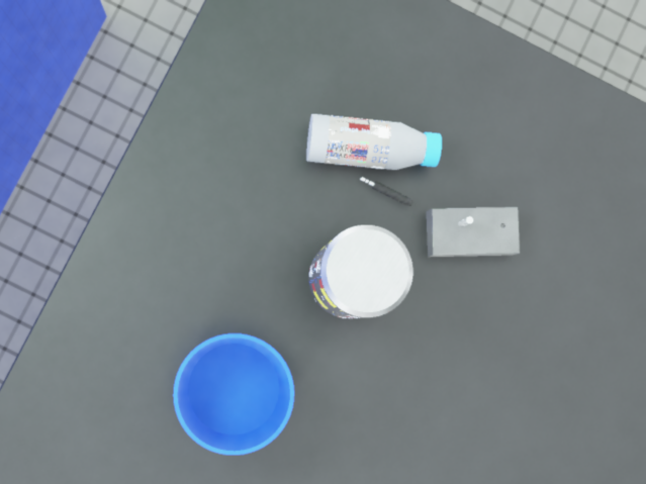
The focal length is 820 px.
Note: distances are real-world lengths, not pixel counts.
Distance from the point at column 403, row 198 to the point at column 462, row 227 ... 60 mm
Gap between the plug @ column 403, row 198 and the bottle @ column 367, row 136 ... 11 mm
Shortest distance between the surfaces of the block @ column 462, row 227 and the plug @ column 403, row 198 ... 16 mm
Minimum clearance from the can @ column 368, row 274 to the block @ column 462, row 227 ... 41 mm
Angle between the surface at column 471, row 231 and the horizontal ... 0 degrees
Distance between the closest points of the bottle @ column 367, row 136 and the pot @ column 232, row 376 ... 168 mm
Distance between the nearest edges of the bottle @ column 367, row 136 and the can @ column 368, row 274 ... 65 mm
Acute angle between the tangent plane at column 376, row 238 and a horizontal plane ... 0 degrees
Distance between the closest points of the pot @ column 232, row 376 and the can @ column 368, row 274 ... 58 mm
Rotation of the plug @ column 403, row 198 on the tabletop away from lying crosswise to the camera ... 26 degrees
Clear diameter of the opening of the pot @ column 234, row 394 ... 94 mm
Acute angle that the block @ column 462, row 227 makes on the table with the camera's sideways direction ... 2 degrees
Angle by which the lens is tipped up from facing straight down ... 9 degrees
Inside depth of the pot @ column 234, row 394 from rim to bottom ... 53 mm
